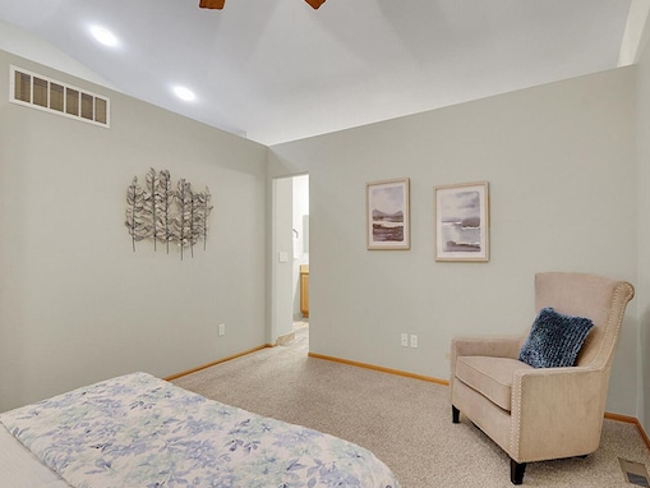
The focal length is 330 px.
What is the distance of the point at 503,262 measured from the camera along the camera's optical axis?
270 cm

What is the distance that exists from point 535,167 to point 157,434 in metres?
2.95

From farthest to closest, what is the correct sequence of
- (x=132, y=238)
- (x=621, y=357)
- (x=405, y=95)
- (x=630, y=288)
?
(x=405, y=95) → (x=132, y=238) → (x=621, y=357) → (x=630, y=288)

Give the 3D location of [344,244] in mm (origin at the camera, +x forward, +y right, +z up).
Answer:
(3651, 233, -6)

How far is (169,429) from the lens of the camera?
1.24m

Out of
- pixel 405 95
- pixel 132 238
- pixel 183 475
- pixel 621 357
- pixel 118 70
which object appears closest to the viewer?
pixel 183 475

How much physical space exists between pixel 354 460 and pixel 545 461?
1592 millimetres

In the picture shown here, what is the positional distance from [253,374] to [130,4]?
3758 mm

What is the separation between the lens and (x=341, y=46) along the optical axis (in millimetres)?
3113

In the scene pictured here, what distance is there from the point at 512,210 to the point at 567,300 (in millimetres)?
871

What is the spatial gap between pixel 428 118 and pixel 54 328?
350 cm

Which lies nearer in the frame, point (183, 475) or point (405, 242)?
point (183, 475)

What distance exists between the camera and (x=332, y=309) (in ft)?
12.2

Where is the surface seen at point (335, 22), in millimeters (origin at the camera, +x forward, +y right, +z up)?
(2846, 105, 1902)

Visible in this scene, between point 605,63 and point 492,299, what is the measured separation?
247 centimetres

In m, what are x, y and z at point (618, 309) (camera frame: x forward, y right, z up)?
(1.76, 1.68, -0.37)

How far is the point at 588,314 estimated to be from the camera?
6.34 ft

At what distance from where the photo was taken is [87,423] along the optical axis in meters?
1.31

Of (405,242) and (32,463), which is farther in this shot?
(405,242)

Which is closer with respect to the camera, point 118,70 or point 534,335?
point 534,335

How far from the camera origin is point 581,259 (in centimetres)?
237

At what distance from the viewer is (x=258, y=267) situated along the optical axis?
13.8 feet

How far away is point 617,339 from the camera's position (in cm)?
171
